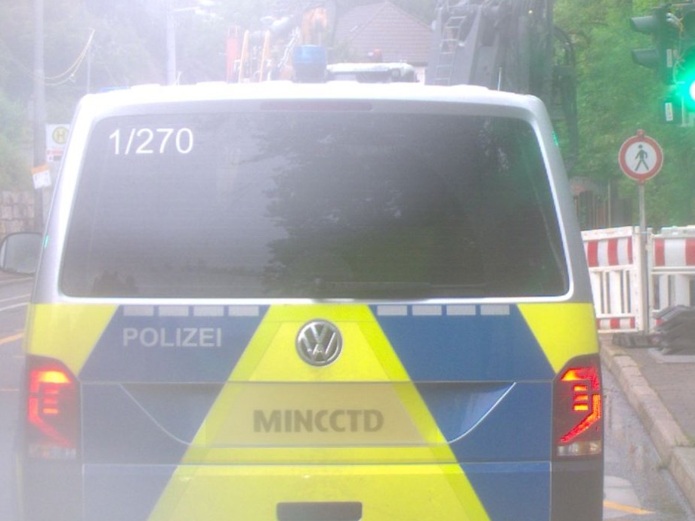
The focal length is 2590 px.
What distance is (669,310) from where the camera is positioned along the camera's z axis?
2390cm

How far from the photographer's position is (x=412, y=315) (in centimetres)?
757

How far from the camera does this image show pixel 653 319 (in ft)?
79.0

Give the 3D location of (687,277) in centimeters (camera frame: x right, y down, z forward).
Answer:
(312, 16, 2382)

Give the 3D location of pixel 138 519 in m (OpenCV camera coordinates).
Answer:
(-0.61, 0.75, 7.60)

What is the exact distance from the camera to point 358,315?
7.55 metres

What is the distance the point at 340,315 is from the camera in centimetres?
754

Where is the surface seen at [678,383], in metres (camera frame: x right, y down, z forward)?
(2.52, 0.92, 19.72)

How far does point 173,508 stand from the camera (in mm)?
7589

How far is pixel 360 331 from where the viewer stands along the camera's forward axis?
757cm

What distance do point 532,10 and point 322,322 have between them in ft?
161

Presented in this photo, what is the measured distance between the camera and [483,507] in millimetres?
7615

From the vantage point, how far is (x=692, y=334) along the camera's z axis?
71.1ft
